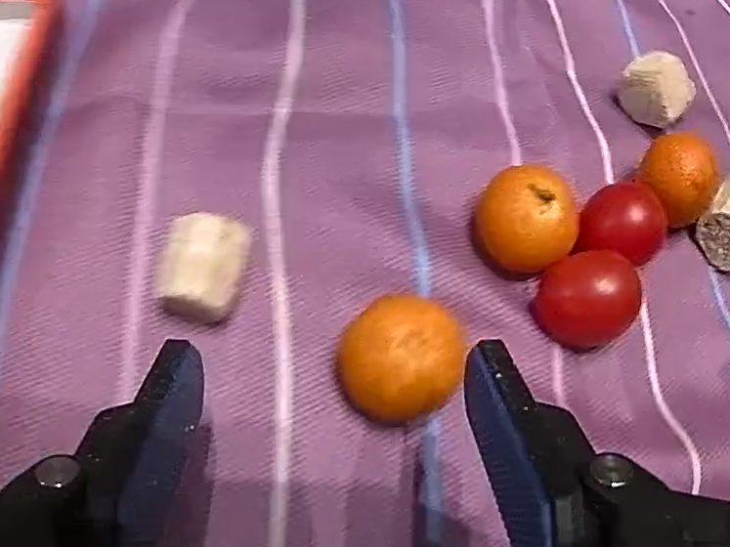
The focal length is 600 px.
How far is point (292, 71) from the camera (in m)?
0.220
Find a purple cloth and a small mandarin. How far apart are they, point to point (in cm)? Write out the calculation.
Purple cloth: pixel (299, 48), depth: about 22.6 cm
Small mandarin: pixel (402, 357), depth: about 14.7 cm
Gap across the image: about 10.2 cm
Depth gap = 22.6 - 14.7 = 7.9 cm
Total distance = sqrt(gap across the image^2 + depth gap^2) = sqrt(10.2^2 + 7.9^2) = 12.9 cm
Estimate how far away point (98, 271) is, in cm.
17.4
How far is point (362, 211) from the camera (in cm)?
19.4
